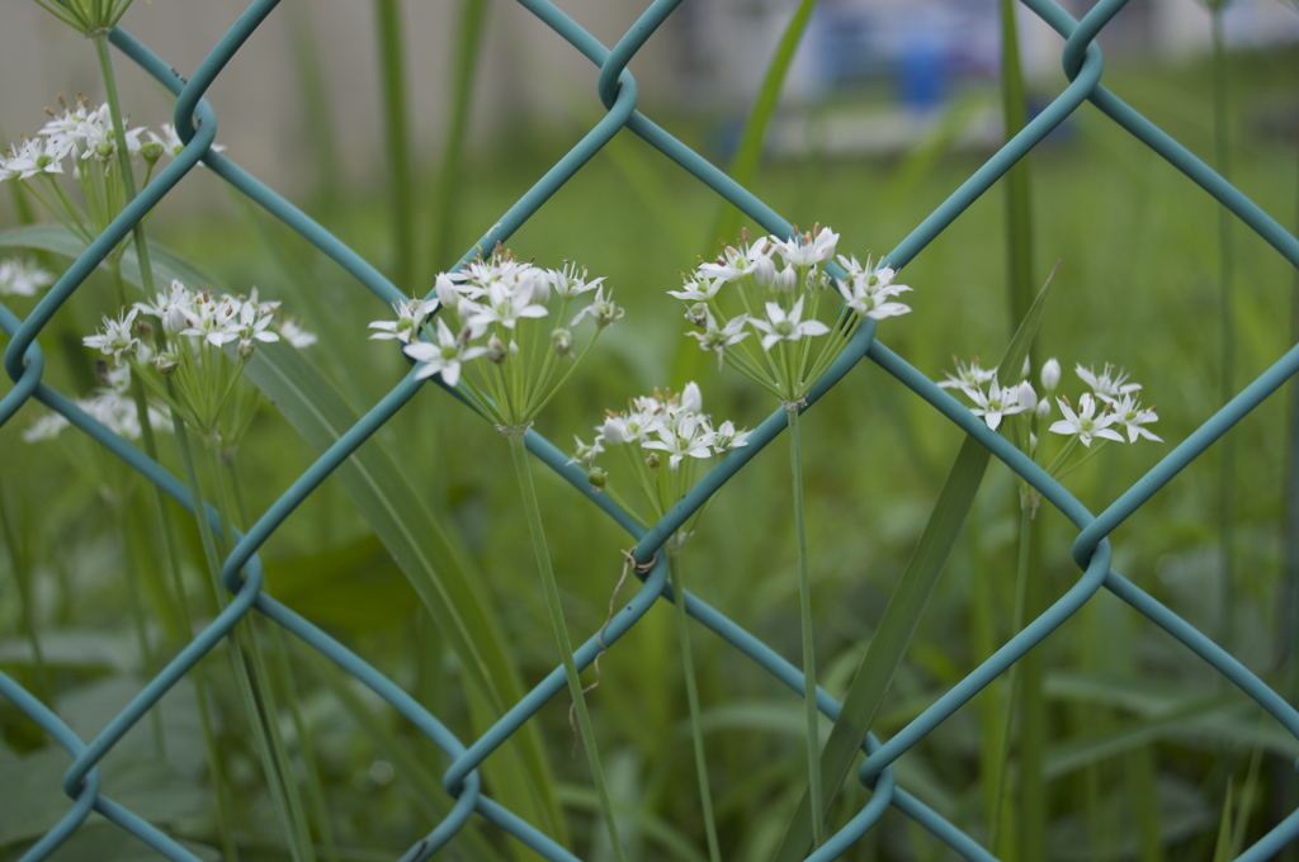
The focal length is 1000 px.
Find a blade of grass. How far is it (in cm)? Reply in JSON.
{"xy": [421, 564], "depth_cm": 23.7}
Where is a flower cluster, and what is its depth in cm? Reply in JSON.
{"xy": [500, 331], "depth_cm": 19.5}
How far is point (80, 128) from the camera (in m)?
0.210
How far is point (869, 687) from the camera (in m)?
0.214
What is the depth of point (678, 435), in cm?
20.1
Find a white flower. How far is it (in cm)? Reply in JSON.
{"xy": [443, 355], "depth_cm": 18.2}
